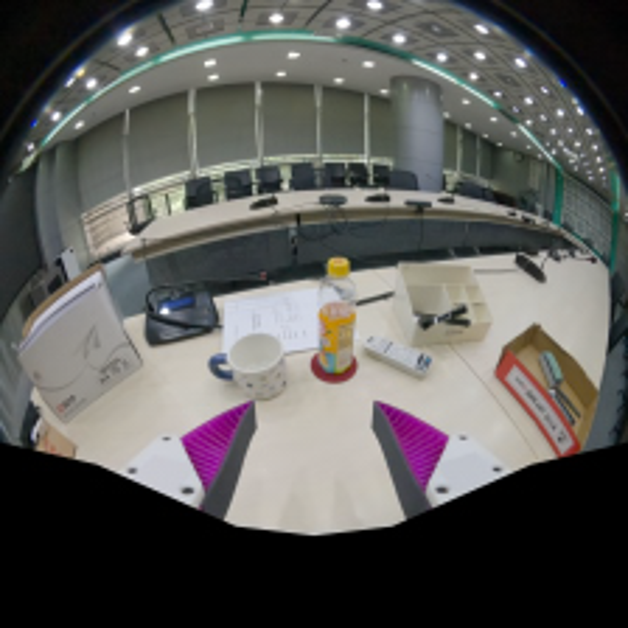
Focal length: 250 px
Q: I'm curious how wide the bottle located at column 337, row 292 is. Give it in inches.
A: 2 inches
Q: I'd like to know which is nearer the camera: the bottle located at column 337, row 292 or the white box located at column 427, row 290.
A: the bottle
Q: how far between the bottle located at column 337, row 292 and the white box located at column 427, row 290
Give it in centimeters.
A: 29 centimeters
